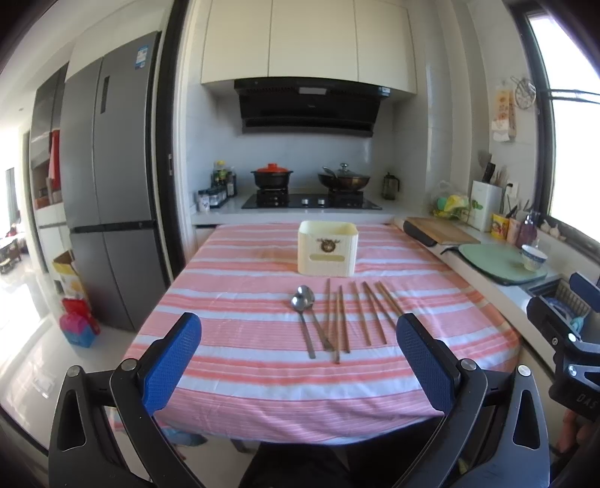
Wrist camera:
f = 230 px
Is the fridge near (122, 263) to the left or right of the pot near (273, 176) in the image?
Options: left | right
left

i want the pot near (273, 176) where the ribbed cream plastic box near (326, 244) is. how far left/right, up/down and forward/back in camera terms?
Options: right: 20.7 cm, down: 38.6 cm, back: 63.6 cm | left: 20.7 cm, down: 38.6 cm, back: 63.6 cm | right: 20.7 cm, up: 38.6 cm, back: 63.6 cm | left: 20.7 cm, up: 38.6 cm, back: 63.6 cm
right: 20.7 cm, down: 38.6 cm, back: 63.6 cm

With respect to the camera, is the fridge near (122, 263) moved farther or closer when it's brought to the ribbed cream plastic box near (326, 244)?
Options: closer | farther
closer

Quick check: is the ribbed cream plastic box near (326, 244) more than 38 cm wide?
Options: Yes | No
No

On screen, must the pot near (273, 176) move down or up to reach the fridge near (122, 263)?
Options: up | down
down

